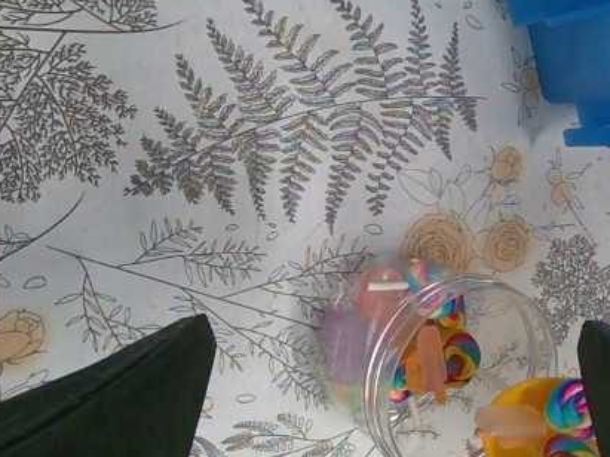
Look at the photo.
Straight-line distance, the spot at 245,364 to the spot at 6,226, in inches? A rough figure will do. about 4in
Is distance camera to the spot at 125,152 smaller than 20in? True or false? true
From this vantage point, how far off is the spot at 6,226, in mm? about 232mm
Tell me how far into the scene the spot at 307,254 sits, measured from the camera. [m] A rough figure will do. about 0.27m
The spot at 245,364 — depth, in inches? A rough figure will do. about 11in
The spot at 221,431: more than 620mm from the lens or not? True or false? false
